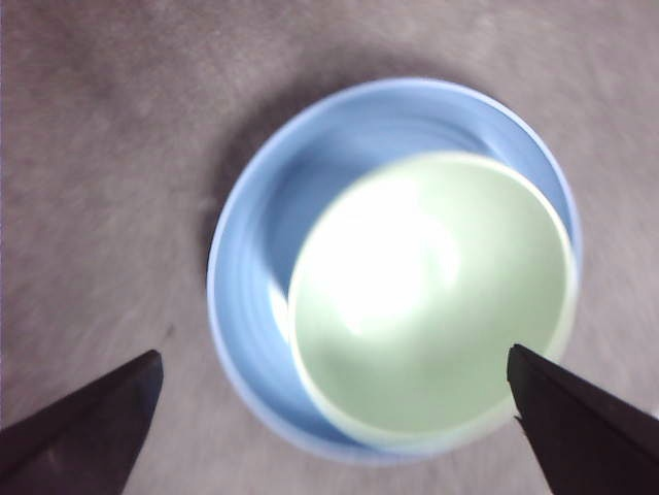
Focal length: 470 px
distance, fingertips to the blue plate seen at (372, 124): 5.7 in
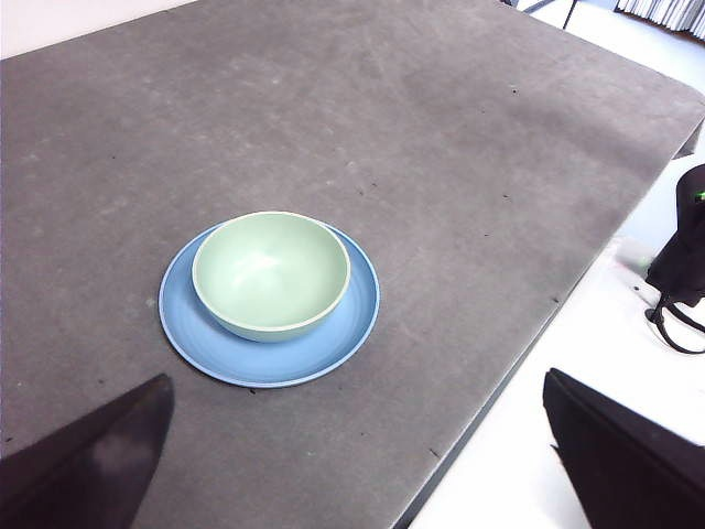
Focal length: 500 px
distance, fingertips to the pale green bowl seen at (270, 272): 15.4 in
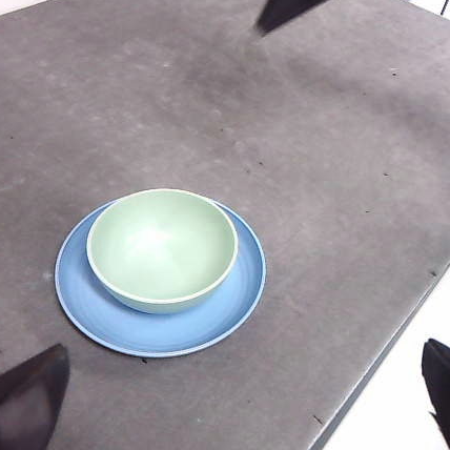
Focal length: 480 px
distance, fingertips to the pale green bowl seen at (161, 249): 15.3 in
